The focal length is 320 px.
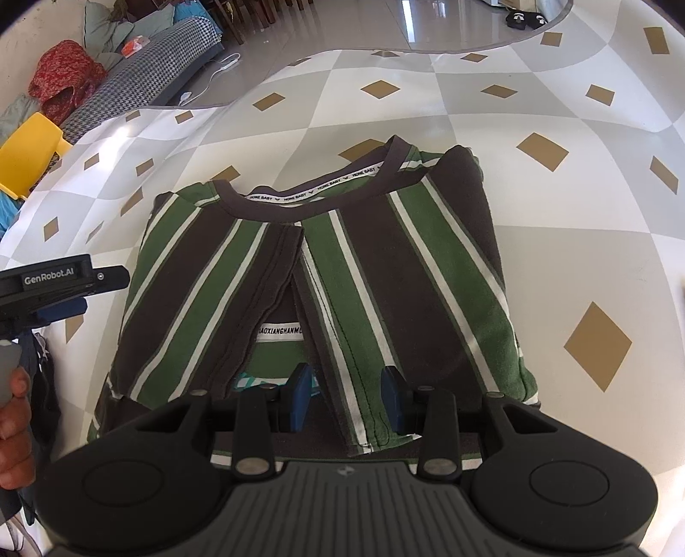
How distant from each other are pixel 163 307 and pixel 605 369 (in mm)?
326

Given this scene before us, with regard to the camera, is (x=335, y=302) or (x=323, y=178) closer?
(x=335, y=302)

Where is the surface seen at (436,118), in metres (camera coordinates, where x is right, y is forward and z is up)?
(0.106, 0.316, 0.208)

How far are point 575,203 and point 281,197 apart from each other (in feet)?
0.834

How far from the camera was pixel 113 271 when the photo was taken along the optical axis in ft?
0.612

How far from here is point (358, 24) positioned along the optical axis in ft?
4.577

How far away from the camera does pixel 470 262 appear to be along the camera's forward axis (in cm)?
18.8

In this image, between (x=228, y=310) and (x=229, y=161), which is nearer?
(x=228, y=310)

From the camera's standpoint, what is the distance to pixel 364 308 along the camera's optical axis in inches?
8.07

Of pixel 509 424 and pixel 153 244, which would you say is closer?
pixel 509 424

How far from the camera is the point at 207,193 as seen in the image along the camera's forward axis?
277 millimetres

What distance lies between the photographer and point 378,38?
3.968ft

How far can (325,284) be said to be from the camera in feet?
0.714

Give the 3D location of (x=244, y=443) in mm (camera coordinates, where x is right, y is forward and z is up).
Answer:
(-22, 64, -33)

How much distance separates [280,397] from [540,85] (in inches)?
21.21

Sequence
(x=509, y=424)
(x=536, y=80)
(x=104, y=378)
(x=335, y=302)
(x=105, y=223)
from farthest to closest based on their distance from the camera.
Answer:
1. (x=105, y=223)
2. (x=536, y=80)
3. (x=104, y=378)
4. (x=335, y=302)
5. (x=509, y=424)

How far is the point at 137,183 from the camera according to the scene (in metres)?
0.525

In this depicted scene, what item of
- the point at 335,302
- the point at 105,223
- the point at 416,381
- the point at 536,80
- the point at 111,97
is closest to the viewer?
the point at 416,381

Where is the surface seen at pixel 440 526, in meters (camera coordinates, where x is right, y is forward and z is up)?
(0.016, 0.041, -0.037)

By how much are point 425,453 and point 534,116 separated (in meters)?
0.387

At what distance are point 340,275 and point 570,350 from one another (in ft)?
0.537

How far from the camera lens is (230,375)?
200 millimetres

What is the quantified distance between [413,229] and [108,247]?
1.228 ft
